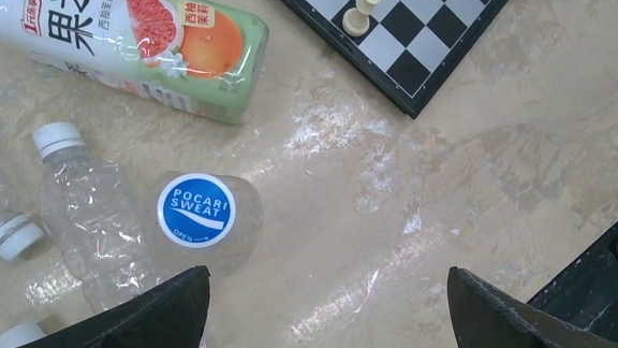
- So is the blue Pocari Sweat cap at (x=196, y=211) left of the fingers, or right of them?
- Looks like left.
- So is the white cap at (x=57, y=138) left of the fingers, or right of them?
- Looks like left.
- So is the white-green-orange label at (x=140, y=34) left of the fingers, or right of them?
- Looks like left.
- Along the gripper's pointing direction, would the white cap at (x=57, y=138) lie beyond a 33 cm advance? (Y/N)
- N
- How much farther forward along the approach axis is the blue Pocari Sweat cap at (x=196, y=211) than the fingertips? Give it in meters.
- Approximately 0.024 m.
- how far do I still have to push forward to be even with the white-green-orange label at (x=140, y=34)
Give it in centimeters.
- Something like 19.8 cm.
